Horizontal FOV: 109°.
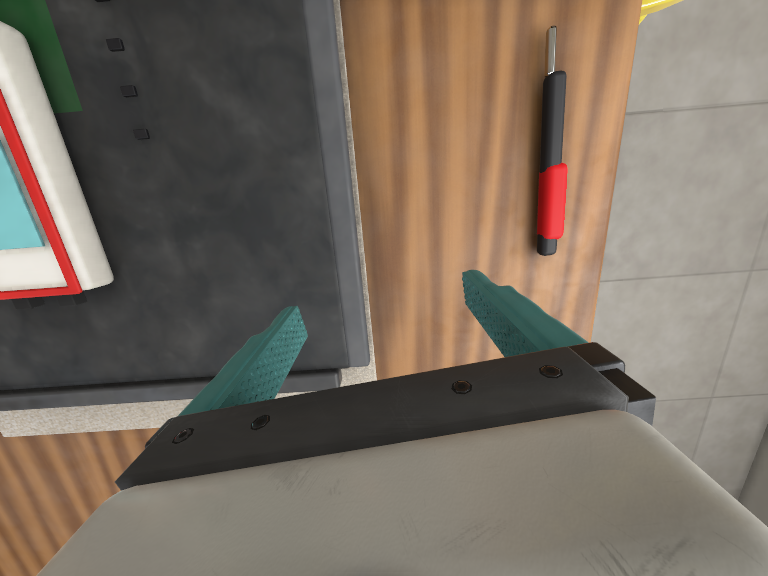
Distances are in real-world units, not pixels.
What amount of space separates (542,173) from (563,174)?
0.063 ft

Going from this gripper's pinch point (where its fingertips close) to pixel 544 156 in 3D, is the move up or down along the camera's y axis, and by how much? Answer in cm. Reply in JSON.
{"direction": "up", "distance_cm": 14.8}

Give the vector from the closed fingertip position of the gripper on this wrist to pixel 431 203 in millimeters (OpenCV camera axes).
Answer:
(55, -108, 127)

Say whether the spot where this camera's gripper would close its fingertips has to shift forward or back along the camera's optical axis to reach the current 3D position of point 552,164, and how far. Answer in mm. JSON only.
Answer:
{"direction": "forward", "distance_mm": 97}

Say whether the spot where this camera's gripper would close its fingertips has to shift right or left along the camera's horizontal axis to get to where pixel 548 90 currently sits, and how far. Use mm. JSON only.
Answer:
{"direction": "right", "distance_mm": 161}

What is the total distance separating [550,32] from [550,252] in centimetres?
20.7

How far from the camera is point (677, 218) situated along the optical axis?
40.99 inches

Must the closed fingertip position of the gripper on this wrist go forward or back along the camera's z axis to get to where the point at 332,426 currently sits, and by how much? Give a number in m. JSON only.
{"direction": "back", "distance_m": 0.123}

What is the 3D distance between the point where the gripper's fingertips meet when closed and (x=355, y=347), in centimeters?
14.4

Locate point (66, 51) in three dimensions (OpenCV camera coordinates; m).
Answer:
(-0.272, -0.203, 0.236)

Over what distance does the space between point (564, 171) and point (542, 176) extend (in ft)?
0.064

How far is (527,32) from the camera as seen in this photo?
267mm

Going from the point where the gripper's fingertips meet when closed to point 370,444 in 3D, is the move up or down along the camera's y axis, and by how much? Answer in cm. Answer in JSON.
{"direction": "down", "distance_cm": 2.1}

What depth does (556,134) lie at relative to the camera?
27.4cm

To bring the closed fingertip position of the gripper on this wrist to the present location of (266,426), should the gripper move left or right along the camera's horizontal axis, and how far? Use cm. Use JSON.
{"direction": "left", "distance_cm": 2.7}

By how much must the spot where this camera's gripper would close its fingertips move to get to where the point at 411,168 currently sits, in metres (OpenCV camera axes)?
(0.032, -0.143, 0.116)

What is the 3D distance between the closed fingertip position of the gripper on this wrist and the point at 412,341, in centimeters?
19.0

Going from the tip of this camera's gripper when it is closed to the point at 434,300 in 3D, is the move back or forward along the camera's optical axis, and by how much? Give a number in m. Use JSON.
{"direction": "forward", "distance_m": 0.160}

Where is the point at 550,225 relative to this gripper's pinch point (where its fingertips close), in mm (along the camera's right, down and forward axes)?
(182, -79, 112)

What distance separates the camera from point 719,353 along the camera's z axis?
120.3 cm
